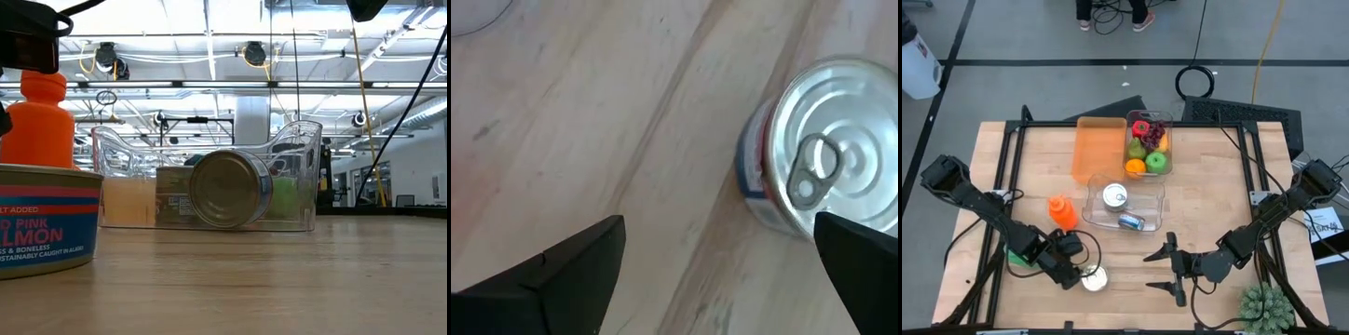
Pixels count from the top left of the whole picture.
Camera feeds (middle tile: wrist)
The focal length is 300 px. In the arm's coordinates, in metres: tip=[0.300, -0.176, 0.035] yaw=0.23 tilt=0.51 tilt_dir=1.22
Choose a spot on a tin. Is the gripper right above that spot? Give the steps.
Tin: at (847, 140)
Where the gripper would land: (686, 215)
Error right in the image ≈ 0.056 m
Error up in the image ≈ 0.033 m
Image right, in the arm's axes = (cos(yaw), sin(yaw)) = (cos(0.23), sin(0.23)) = (0.974, 0.228)
Image up, in the arm's axes = (-sin(yaw), cos(yaw)) = (-0.228, 0.974)
Move = error right · image right + error up · image up = 0.056 · (0.974, 0.228) + 0.033 · (-0.228, 0.974) = (0.047, 0.045) m
Goal = tip + move = (0.300, -0.176) + (0.047, 0.045) = (0.347, -0.131) m
Distance to move = √(0.047² + 0.045²) = 0.065 m
Lined up (within 0.02 m)? 0.065 ≥ 0.02, so no
